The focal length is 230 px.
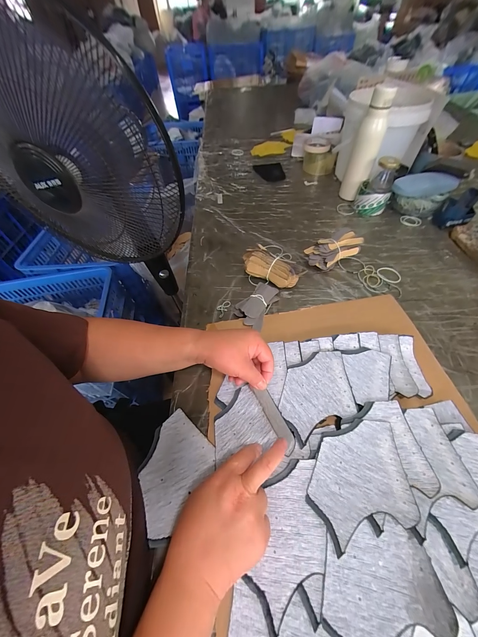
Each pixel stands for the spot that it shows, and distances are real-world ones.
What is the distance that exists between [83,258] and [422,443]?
1.365 meters

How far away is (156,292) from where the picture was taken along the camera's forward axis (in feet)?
3.279

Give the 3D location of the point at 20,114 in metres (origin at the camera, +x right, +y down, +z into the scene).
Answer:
(-0.284, -0.266, 0.304)

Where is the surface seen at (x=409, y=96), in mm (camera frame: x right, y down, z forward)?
(501, -653, 658)

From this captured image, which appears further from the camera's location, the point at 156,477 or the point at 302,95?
the point at 302,95

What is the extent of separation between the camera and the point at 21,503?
0.169 metres

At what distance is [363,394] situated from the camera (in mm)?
335

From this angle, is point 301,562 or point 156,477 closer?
point 301,562

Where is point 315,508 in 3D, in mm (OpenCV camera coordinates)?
(85, 210, 262)

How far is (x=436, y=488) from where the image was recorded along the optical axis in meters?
0.257

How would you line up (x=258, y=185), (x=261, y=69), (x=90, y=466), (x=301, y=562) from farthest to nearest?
(x=261, y=69) → (x=258, y=185) → (x=301, y=562) → (x=90, y=466)

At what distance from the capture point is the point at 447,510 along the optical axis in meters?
0.249

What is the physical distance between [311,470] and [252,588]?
0.121 meters

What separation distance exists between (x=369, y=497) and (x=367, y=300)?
32.2 centimetres

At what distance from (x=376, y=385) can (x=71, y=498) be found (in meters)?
0.370

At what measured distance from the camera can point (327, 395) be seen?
0.336m

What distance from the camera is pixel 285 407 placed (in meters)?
0.333

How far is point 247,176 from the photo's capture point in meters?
0.785

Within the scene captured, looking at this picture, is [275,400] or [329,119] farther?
[329,119]

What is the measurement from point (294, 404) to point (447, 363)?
27.0 centimetres

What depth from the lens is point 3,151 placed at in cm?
35.1

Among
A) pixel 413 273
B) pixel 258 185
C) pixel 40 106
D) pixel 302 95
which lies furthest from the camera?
pixel 302 95

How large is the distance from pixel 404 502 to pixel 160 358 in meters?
0.332
